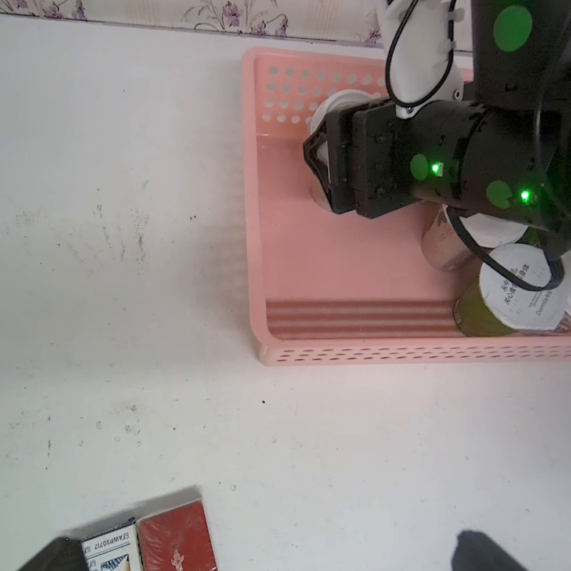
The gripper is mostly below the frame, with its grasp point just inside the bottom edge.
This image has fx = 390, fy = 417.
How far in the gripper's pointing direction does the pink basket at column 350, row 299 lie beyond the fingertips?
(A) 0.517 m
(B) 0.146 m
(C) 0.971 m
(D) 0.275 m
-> D
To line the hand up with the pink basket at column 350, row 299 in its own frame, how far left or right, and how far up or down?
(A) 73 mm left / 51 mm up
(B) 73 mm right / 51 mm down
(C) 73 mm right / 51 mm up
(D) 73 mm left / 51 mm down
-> B
